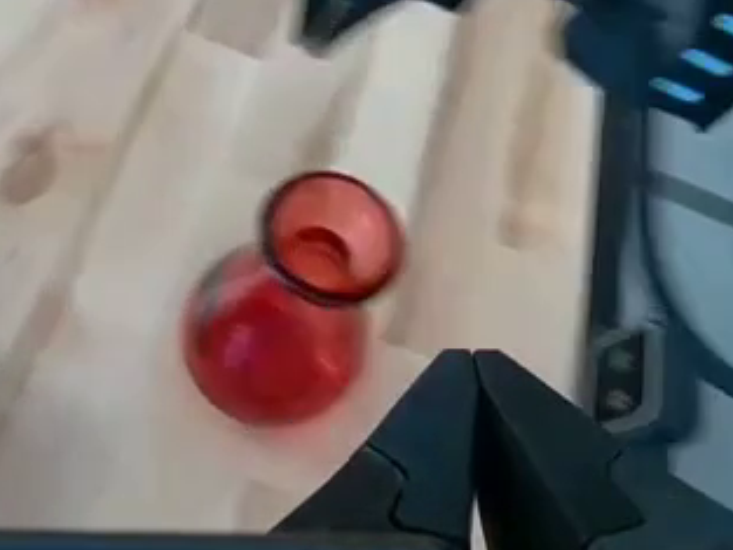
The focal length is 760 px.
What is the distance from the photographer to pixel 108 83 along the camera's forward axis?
335mm

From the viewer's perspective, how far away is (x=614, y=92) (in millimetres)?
208

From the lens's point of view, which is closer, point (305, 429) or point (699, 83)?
point (305, 429)

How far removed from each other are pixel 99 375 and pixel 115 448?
1.08 inches

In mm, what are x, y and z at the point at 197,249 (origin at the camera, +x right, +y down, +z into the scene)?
(-68, -11, 315)

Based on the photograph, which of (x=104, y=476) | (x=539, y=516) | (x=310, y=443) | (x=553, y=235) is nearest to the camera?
(x=539, y=516)

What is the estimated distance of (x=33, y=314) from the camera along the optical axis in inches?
11.19

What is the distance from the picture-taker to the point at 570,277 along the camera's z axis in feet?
1.209

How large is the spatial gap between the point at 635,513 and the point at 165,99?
1.036 ft

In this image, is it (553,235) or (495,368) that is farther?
(553,235)

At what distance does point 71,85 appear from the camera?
32.8cm

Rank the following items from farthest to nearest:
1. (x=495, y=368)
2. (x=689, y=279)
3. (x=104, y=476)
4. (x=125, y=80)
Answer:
(x=689, y=279)
(x=125, y=80)
(x=104, y=476)
(x=495, y=368)

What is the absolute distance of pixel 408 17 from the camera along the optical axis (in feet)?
1.347

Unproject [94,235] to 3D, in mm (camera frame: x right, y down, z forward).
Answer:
(-106, -16, 304)

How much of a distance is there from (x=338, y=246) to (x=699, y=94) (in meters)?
0.578

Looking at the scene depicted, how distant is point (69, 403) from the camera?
27.5cm

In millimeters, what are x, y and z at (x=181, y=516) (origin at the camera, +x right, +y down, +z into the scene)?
(-64, 84, 270)

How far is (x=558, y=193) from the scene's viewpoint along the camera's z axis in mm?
390

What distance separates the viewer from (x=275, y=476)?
0.286 meters

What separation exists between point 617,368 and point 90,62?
26.4cm

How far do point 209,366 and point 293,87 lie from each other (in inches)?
6.06

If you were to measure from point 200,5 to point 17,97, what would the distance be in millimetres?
99

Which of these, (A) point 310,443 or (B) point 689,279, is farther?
(B) point 689,279
